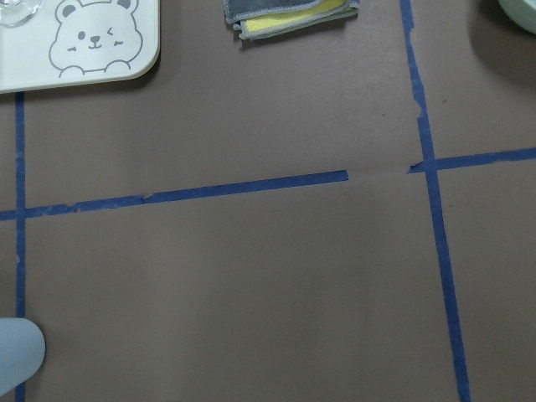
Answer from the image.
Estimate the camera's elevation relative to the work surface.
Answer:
13.8 inches
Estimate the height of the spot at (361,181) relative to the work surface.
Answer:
0.0 inches
